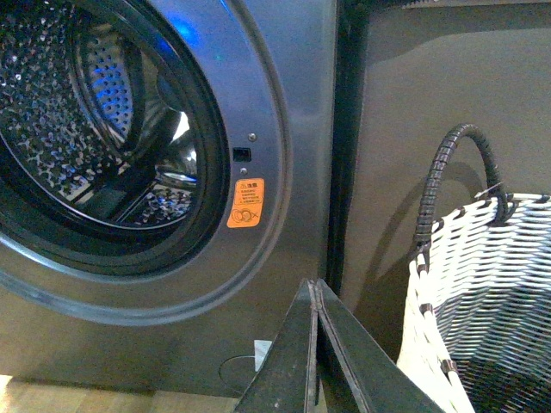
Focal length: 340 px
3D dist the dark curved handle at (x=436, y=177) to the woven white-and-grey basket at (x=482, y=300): 25 cm
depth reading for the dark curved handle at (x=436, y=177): 25 cm
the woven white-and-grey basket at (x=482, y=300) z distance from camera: 41 cm
